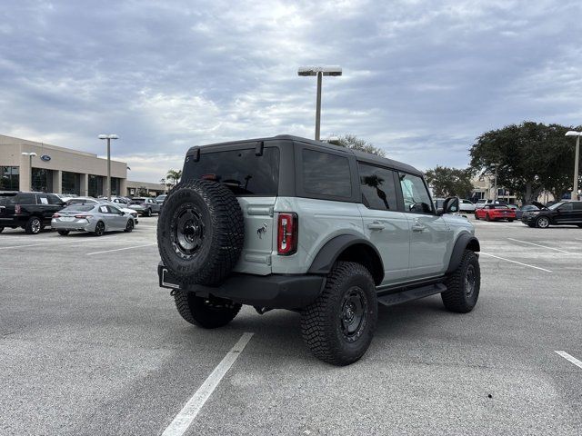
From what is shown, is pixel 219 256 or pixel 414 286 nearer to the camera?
pixel 219 256

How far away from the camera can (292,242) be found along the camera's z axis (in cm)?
379

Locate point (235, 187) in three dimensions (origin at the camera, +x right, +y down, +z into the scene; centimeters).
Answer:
(-51, -28, 428)

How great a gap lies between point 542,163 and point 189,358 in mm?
53012

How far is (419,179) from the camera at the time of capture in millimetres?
5926

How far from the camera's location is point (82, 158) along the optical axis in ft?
241

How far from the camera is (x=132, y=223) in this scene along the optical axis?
835 inches

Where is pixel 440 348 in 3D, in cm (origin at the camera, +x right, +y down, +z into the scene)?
(151, 132, 468)

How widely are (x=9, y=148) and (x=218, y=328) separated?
229ft

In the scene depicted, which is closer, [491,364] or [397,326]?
[491,364]

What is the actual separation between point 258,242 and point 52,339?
8.46 ft

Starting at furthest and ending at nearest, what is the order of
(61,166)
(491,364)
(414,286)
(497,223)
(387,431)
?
(61,166) > (497,223) > (414,286) > (491,364) > (387,431)

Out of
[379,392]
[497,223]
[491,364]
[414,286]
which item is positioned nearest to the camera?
[379,392]

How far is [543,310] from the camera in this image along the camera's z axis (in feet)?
21.7

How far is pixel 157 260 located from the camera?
442 inches

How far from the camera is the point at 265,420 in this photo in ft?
10.1

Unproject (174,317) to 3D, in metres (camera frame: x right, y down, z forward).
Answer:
(-1.46, 1.24, 5.77)

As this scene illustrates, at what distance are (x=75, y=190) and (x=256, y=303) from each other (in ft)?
256

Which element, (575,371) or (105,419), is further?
(575,371)

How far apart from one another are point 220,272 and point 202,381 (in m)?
0.87

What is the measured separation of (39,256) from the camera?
37.8 feet

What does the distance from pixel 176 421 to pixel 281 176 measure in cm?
204

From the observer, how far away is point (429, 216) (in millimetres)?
5688
